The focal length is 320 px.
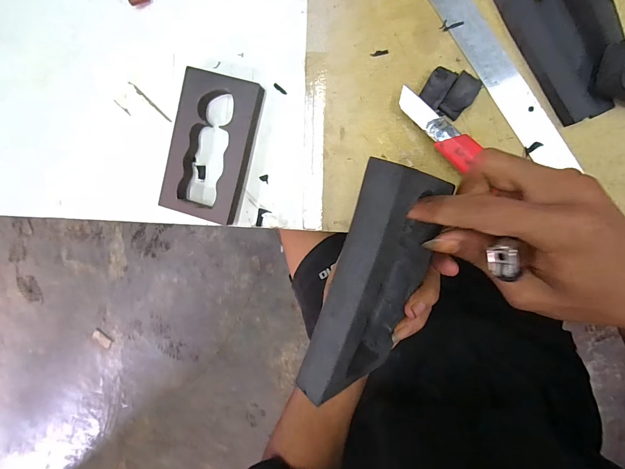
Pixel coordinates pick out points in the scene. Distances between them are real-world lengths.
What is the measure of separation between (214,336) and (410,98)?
1.09 metres

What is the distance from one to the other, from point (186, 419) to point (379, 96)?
1368mm

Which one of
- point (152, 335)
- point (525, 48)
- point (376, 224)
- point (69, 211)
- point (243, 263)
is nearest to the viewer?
point (376, 224)

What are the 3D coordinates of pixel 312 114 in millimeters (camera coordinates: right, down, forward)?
(1, -123, 319)

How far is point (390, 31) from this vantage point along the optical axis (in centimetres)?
29.2

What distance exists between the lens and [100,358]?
1258mm

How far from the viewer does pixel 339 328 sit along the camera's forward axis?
17.6 cm

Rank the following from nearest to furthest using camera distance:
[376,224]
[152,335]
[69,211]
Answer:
[376,224]
[69,211]
[152,335]

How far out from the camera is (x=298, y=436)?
322 millimetres

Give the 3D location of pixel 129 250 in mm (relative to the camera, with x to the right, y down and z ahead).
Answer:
(-645, 53, 1149)

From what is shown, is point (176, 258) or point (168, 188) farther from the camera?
point (176, 258)

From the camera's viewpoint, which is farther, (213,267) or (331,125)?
(213,267)

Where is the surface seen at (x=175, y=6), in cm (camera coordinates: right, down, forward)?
(-14.1, -23.6, 32.5)

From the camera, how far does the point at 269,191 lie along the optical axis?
1.103ft

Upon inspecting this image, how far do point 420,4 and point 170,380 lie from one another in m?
1.34

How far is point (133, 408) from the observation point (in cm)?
126.4

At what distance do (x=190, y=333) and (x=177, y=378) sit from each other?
0.19 metres

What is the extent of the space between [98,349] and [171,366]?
0.30 meters

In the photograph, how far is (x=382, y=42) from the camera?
0.966 ft

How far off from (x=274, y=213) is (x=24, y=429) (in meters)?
1.83

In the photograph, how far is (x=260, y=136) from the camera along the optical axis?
0.33m

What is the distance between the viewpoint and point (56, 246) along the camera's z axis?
1.15 metres

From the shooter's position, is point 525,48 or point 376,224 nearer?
point 376,224
